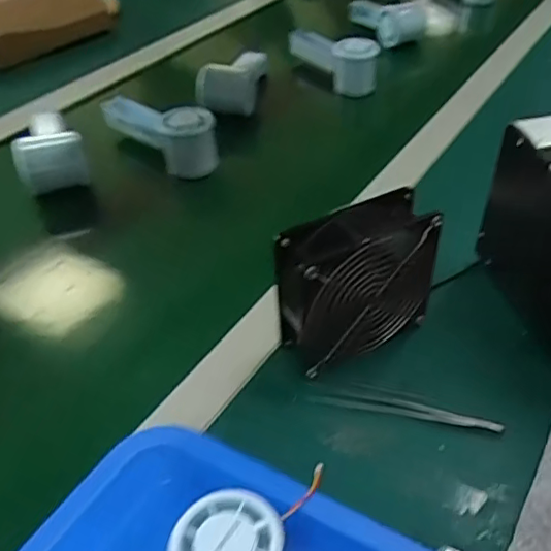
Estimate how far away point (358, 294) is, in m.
0.437
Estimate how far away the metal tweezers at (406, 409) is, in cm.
44.9
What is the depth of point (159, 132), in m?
0.665
